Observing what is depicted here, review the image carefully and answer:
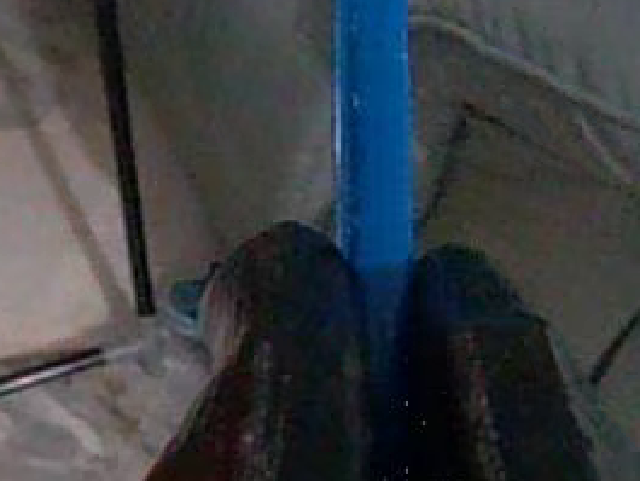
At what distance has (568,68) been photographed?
46.2 centimetres

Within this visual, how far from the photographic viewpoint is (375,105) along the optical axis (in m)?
0.10

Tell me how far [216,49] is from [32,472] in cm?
41.4

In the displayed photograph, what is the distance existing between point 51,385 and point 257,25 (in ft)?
1.40

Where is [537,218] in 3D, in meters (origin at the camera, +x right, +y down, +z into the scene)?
(0.118, -0.012, 0.532)

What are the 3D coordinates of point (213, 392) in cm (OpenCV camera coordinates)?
(-0.8, 1.1, 7.2)

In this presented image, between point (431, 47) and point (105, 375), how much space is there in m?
0.54

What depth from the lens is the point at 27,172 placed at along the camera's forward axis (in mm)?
1074

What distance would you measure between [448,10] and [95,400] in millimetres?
558

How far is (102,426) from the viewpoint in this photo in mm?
900

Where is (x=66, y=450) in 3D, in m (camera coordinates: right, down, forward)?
(-0.229, 0.190, 0.879)

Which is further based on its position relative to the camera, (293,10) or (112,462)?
(112,462)

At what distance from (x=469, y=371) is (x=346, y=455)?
0.01 m

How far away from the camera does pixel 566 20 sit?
472 mm

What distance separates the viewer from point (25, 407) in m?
0.90

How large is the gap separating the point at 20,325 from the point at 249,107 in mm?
389

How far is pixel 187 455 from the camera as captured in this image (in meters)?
0.07

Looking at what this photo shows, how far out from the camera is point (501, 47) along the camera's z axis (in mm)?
486

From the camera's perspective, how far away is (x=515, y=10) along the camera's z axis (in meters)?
0.49
